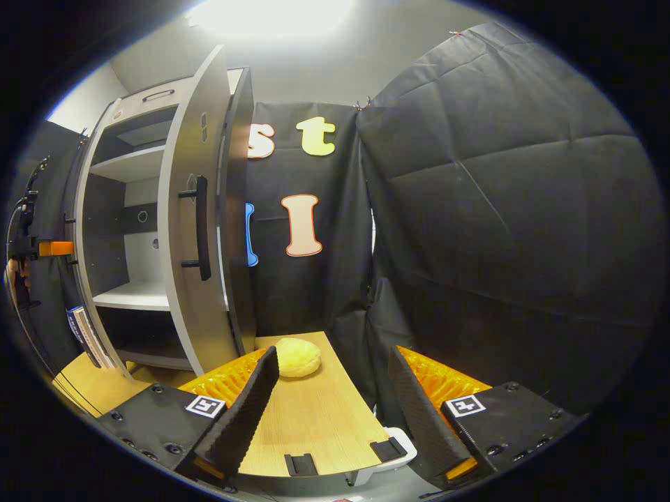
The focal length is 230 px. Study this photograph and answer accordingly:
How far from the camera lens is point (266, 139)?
720 millimetres

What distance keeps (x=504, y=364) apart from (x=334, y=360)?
1.463 ft

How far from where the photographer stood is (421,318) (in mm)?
568

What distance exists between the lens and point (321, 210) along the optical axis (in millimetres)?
778

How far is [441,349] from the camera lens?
1.572ft

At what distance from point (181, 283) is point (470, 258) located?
460mm

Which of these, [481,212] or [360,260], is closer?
[481,212]

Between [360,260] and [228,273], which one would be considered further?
[360,260]

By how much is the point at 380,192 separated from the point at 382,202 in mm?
38

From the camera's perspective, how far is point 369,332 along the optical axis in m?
0.752

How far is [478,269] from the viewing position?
0.361 meters

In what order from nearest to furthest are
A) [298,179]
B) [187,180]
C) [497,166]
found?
[187,180]
[497,166]
[298,179]

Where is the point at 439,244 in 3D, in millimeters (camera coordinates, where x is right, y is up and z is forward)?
(231, 18, 457)

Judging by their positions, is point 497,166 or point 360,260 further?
point 360,260

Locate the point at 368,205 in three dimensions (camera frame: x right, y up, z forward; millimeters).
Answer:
(123, 189, 790)

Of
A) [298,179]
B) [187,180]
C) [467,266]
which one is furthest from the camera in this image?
[298,179]

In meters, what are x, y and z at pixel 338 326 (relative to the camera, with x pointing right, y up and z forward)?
(0.014, -0.317, 0.782)

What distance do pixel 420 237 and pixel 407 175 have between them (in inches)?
7.21

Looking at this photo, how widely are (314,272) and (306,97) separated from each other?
86.2 centimetres

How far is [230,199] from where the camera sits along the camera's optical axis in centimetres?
37.8

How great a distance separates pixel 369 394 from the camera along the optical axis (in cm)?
73.7

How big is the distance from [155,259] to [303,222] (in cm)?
50.2

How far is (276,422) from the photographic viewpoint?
1.044 ft
